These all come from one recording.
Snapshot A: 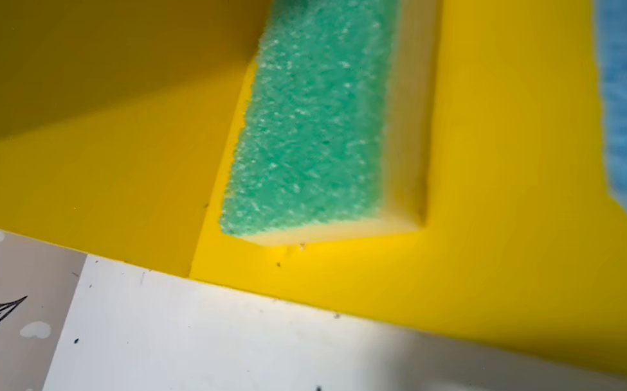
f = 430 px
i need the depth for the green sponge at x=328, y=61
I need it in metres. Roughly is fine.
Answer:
About 0.12 m.
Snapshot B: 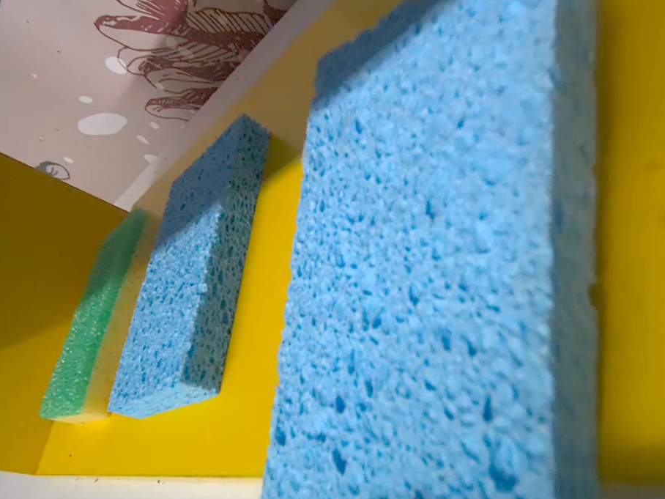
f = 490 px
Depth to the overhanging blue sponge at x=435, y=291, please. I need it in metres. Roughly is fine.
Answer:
About 0.09 m.
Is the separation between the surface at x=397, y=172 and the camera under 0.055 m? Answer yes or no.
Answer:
No.
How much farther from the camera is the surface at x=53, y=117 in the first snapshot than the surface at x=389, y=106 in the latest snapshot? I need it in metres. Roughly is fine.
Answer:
0.05 m.
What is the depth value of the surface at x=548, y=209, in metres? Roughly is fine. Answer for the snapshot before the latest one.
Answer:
About 0.09 m.
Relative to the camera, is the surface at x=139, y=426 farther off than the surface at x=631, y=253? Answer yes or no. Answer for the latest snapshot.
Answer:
Yes.
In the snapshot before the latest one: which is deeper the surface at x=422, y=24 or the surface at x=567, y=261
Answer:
The surface at x=422, y=24.
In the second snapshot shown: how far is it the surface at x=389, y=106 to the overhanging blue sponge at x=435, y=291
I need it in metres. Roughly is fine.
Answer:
About 0.05 m.
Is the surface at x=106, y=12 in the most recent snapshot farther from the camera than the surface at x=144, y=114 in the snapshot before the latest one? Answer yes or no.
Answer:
Yes.
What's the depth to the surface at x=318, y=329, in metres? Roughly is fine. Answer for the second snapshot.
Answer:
About 0.11 m.
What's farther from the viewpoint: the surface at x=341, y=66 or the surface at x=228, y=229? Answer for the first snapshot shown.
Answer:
The surface at x=228, y=229.
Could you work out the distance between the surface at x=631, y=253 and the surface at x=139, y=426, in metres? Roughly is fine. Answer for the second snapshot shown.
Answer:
About 0.22 m.
